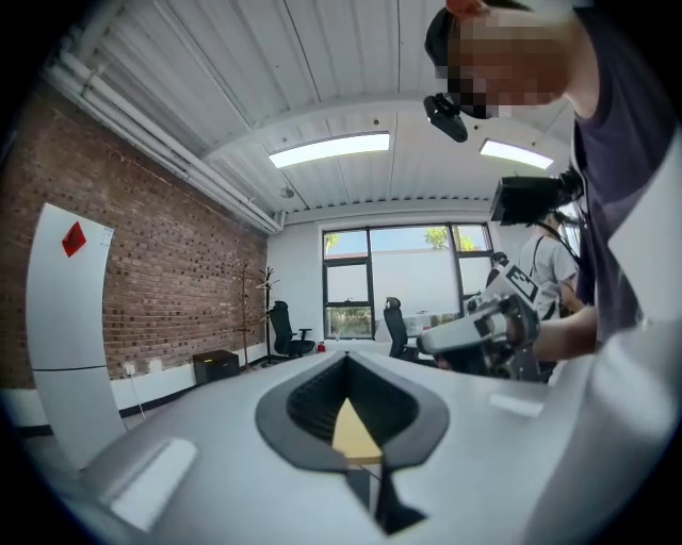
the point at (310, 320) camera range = 2.8m
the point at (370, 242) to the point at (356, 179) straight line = 1.2m
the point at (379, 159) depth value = 1.8m
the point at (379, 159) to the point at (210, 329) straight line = 3.2m
